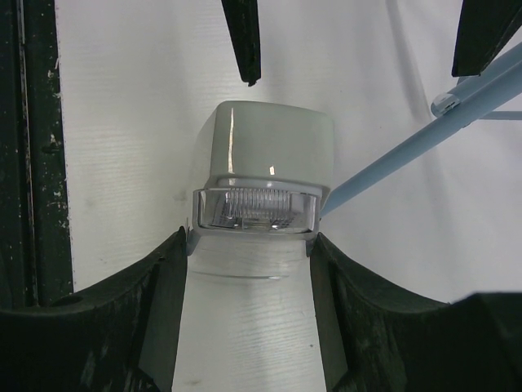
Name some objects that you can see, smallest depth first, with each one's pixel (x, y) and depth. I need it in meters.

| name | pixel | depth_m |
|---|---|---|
| light blue metal tube | [508, 85] | 0.156 |
| light blue metal tube | [494, 115] | 0.348 |

